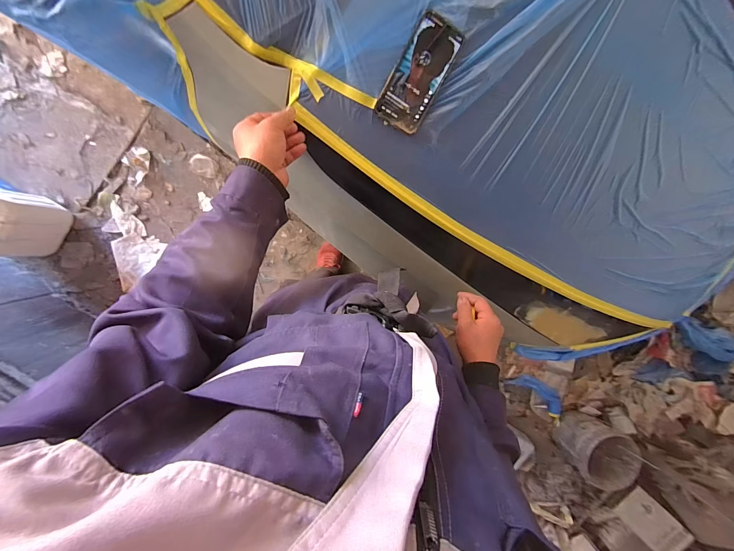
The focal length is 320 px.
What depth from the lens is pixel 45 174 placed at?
137.6cm

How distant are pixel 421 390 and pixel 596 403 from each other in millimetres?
1794

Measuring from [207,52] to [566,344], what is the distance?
3.099ft

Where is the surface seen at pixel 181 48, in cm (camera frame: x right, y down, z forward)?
(-29.2, -35.7, 50.8)

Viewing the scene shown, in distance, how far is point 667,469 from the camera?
144.1 cm

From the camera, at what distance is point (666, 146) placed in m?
0.612

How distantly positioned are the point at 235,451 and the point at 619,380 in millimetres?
1958

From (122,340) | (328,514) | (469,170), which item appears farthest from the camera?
(469,170)

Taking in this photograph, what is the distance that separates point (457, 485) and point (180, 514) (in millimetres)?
160

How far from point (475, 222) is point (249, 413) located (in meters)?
0.529

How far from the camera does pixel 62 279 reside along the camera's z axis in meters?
1.407

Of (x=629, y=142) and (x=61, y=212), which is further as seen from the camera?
(x=61, y=212)

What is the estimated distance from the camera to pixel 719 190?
68.3 centimetres

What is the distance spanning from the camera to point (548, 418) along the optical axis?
5.186 ft

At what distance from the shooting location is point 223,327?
1.240 ft

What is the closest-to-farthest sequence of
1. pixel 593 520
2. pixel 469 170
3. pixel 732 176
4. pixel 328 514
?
pixel 328 514, pixel 469 170, pixel 732 176, pixel 593 520

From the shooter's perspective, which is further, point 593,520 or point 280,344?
point 593,520

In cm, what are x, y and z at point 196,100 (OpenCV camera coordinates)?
(-30.6, -31.5, 58.0)

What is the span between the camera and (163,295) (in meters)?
0.352

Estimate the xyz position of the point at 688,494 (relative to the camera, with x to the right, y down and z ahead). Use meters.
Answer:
(1.339, 0.911, 1.345)

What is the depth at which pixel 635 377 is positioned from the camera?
154.9 cm

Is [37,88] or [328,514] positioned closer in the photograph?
[328,514]

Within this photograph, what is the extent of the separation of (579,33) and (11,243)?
5.863 ft
